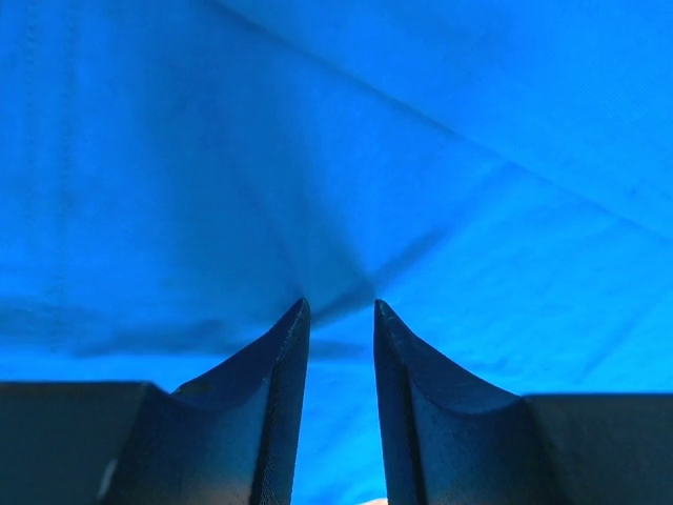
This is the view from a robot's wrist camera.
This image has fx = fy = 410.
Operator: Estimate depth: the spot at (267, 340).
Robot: about 104 millimetres
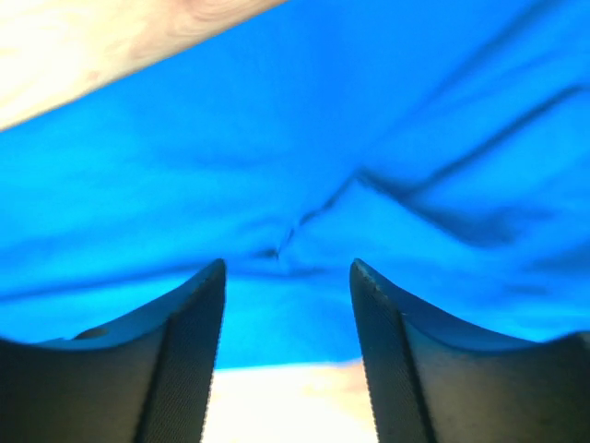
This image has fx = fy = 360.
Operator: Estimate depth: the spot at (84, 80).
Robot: about 197 millimetres
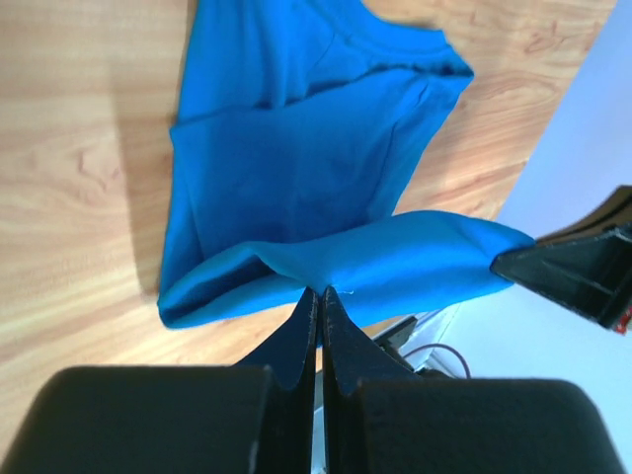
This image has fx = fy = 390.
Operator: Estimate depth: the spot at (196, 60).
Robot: about 183 millimetres
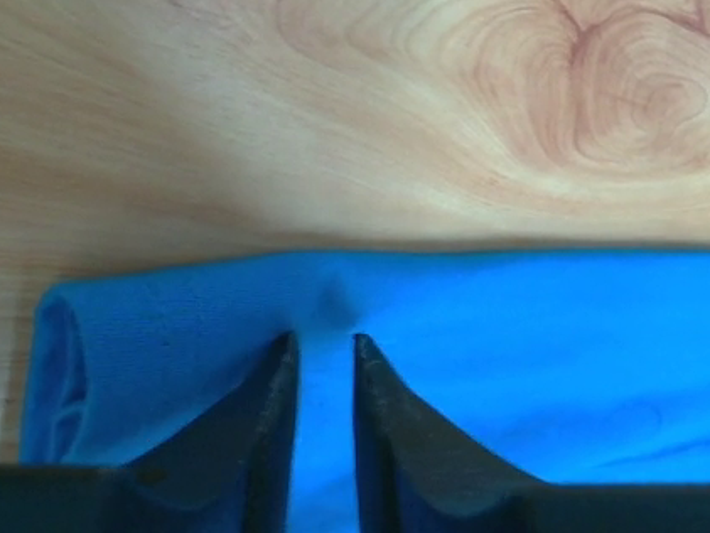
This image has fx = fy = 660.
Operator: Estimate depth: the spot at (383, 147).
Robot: about 134 millimetres
